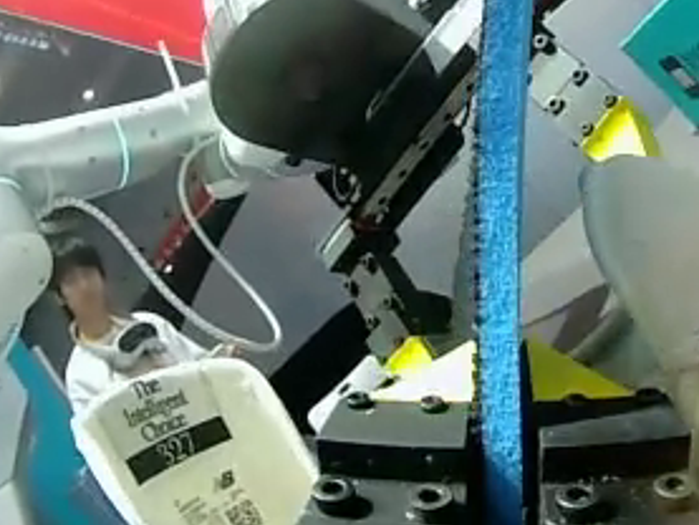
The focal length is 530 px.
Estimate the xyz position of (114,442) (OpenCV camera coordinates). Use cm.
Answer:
(-6.9, 5.3, 13.7)

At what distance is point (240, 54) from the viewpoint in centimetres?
17.2

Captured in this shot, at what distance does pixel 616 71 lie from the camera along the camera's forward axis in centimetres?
219.9

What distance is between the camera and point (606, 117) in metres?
0.14

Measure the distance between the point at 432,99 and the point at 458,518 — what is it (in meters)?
0.16

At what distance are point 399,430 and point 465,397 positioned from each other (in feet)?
0.05

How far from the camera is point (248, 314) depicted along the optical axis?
2.98 m

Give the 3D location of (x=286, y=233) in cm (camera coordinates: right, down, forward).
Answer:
(-34.2, -14.7, 288.7)

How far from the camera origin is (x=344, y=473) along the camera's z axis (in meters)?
0.08

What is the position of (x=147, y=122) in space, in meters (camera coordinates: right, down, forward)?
(-0.275, -0.167, 0.661)

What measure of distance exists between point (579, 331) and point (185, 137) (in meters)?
0.56

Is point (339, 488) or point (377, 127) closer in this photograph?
point (339, 488)

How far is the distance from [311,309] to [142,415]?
107.78 inches

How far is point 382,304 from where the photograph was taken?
225 millimetres

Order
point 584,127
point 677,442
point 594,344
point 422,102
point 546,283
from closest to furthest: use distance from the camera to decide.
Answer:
point 677,442 < point 584,127 < point 422,102 < point 594,344 < point 546,283

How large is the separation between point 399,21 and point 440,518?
173 millimetres

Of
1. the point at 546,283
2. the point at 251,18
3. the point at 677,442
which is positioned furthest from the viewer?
the point at 546,283

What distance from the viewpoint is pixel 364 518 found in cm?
7.2

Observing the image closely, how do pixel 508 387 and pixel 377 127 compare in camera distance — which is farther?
pixel 377 127

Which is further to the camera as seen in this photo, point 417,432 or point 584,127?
point 584,127

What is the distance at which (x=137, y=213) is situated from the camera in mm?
6326

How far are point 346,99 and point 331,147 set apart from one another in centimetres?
2.4

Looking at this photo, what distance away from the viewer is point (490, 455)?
3.27 inches
